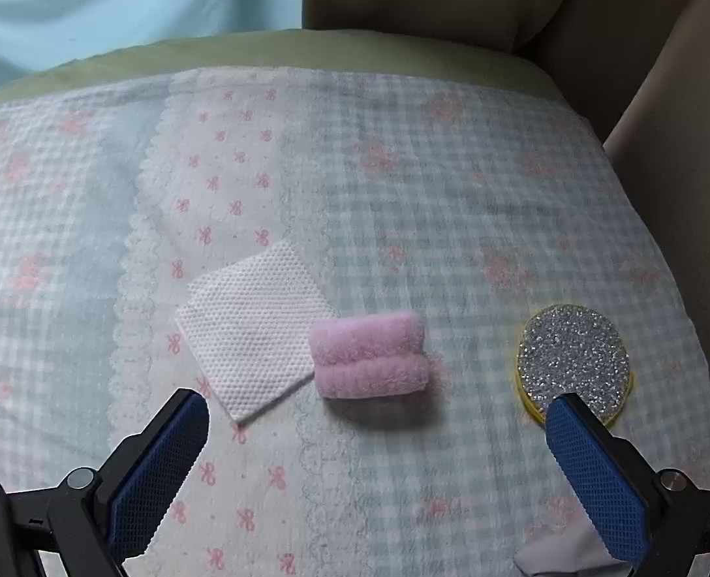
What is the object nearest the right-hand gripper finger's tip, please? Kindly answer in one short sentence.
It is a round, glittery silver pad with a yellow edge, which looks like a scrubber.
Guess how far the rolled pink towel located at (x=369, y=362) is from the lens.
approx. 0.240 m
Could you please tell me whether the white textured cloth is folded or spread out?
Folded
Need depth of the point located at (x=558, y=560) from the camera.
approx. 0.207 m
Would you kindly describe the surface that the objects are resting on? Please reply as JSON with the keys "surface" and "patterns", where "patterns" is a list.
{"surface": "fabric cover", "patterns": ["gingham checks", "pink bows", "flowers", "lace-like bands"]}
